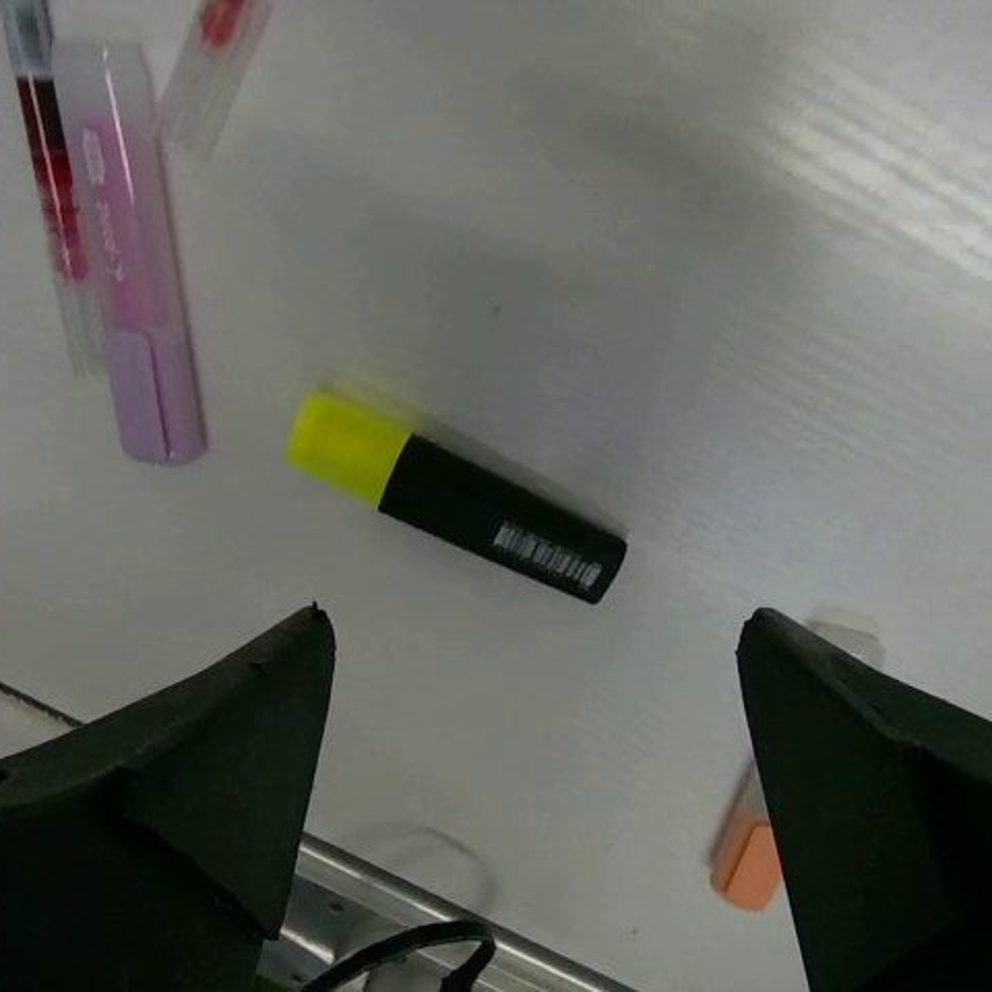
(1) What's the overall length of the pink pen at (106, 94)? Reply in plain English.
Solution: The physical length of the pink pen at (106, 94) comes to roughly 11.6 centimeters.
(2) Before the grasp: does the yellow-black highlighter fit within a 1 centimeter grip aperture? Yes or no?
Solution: no
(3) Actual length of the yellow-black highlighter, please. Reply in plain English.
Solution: Judging from the image, the yellow-black highlighter is about 10.5 centimeters long.
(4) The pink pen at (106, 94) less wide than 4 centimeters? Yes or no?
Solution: yes
